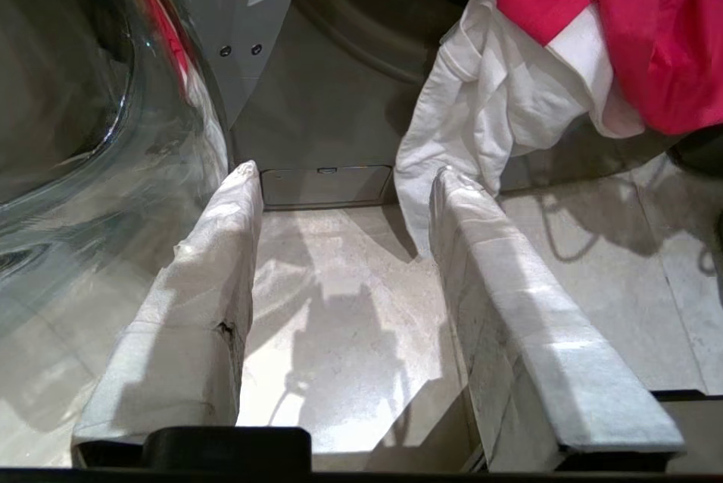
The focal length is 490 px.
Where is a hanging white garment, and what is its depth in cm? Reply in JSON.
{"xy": [482, 104], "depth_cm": 32.4}
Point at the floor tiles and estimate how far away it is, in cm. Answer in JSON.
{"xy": [338, 315], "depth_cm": 69.4}
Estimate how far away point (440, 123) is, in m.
0.37
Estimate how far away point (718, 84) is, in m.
0.32
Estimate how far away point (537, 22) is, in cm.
27.0
